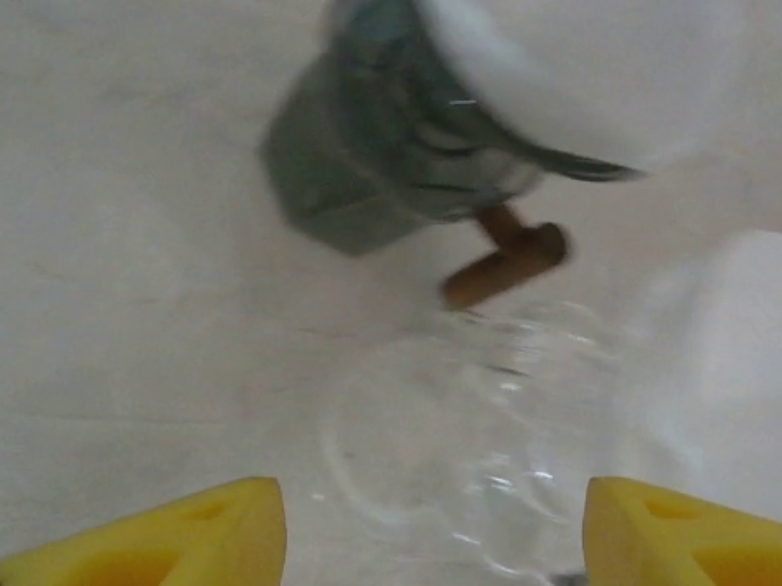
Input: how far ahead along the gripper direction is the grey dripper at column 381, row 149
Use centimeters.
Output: about 14.6 centimeters
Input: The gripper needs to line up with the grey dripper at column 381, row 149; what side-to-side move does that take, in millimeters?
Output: 16 millimeters left
